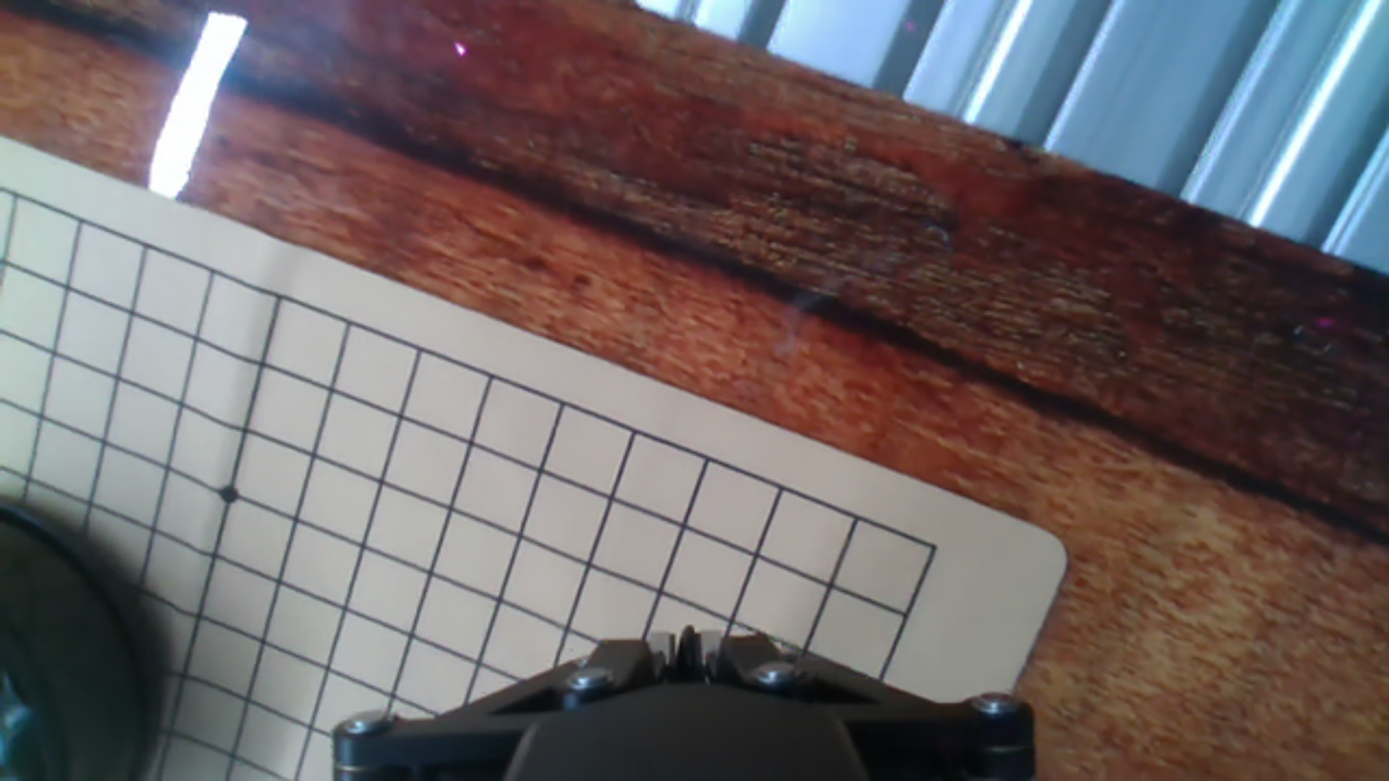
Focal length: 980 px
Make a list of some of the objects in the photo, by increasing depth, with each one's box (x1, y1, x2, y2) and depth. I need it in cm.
- dark round bowl: [0, 505, 163, 781]; 29.6 cm
- white grid board: [0, 193, 935, 779]; 31.5 cm

